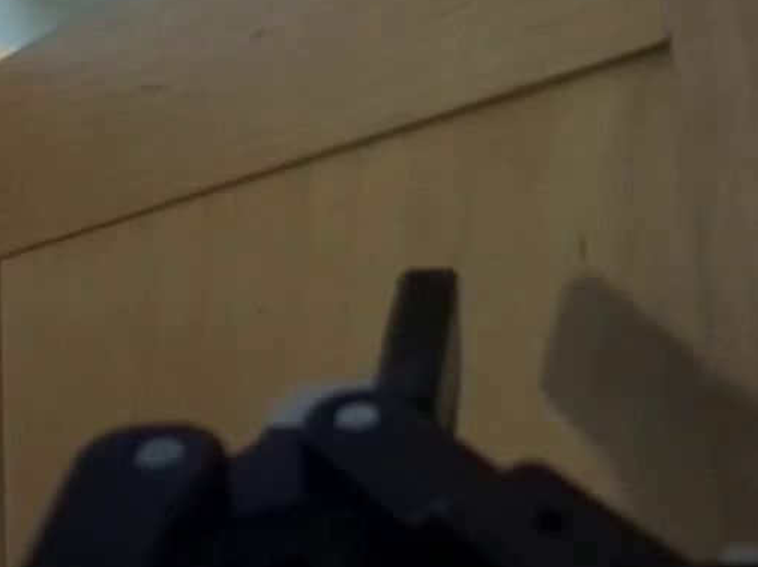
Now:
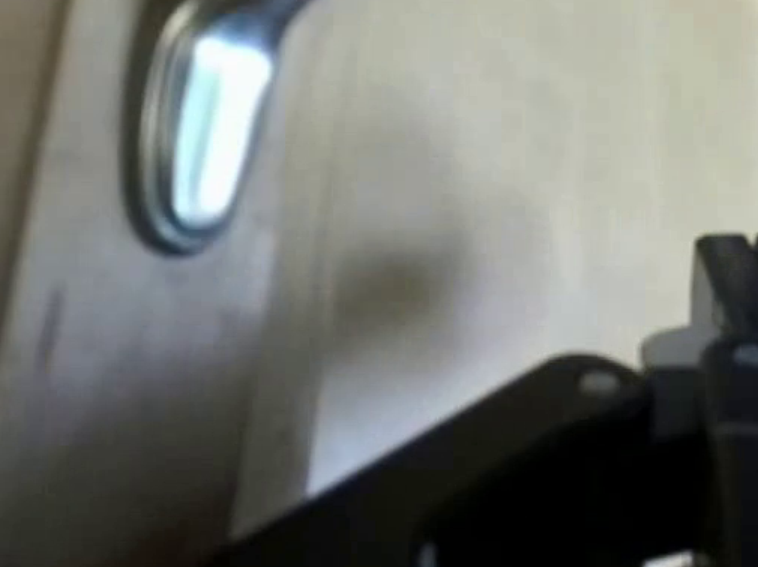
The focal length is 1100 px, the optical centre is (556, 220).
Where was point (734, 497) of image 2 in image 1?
on the gripper
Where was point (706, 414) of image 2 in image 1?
on the gripper
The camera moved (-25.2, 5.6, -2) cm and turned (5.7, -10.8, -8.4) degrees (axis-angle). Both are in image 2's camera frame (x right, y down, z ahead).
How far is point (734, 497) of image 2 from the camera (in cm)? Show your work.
In image 1: it moves with the camera, so can't triangulate
Depth: about 9.5 cm
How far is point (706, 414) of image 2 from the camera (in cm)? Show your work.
In image 1: it moves with the camera, so can't triangulate
Depth: about 11.7 cm
